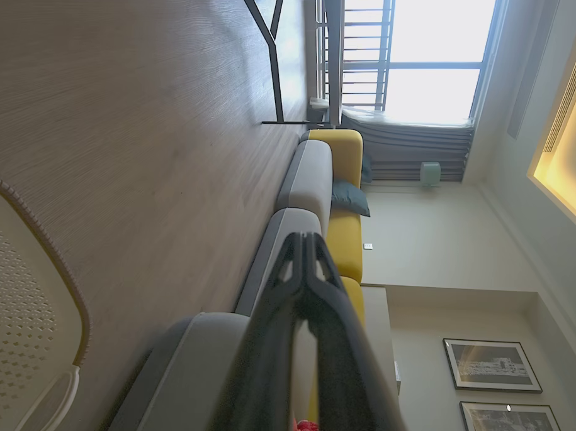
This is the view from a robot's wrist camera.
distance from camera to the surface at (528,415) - 188 cm.
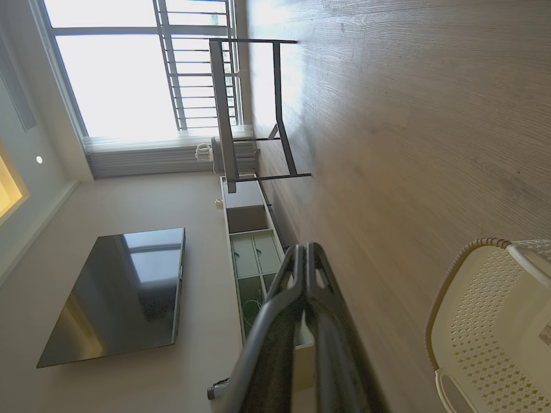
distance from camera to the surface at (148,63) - 319 cm.
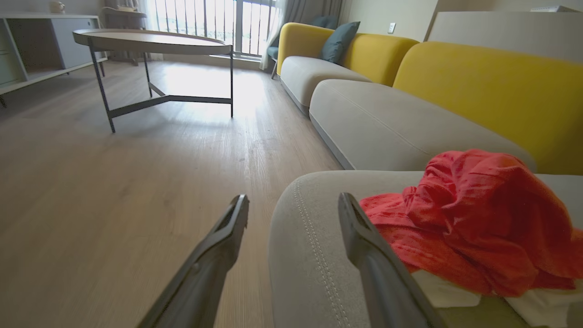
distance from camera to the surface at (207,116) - 147 cm.
